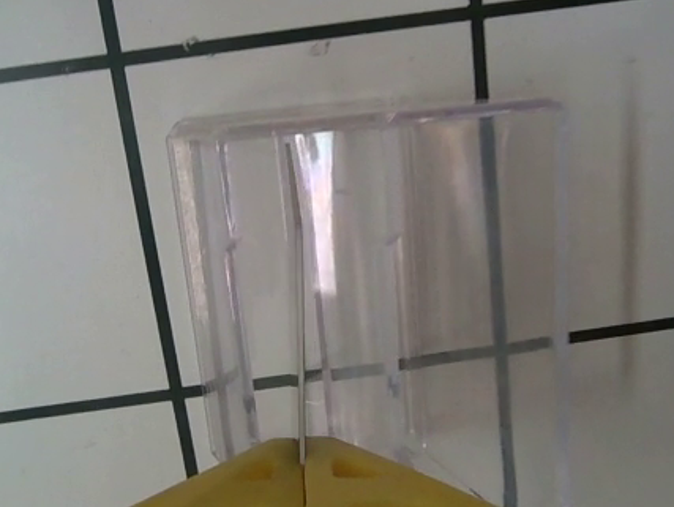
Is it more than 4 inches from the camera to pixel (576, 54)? Yes
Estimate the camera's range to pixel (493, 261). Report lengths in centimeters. 19.0 centimeters
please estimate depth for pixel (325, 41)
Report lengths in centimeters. 17.0 centimeters
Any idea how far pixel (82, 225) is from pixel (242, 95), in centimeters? 5.9 centimeters
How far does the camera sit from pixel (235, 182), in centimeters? 17.5 centimeters
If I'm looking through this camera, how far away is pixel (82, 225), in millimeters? 174 millimeters
